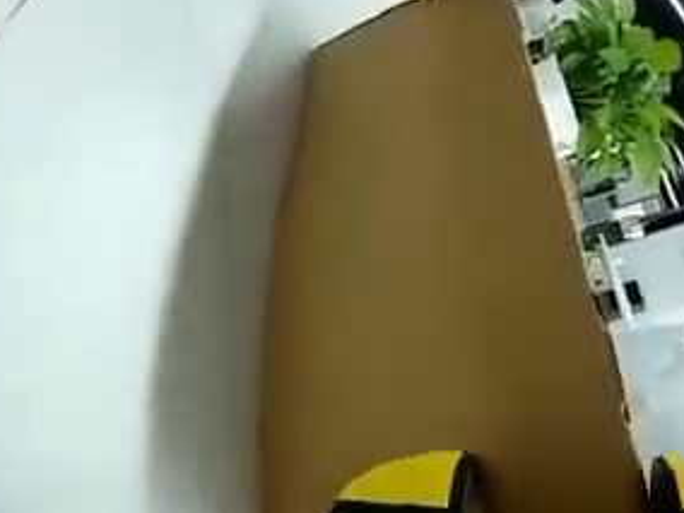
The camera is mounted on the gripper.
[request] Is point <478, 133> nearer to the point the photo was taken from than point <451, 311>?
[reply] No.
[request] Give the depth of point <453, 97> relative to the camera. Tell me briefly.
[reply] Roughly 18.9 cm from the viewpoint.
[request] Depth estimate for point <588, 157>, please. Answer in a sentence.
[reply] Point <588, 157> sits about 76.7 cm away.
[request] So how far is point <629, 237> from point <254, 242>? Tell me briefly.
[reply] Somewhere around 527.3 cm.
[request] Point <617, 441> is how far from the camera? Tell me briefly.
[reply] 9.8 cm or so.
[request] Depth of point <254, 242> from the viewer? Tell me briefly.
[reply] Somewhere near 21.6 cm.
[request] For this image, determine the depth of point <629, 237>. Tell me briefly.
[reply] 457.8 cm, roughly.
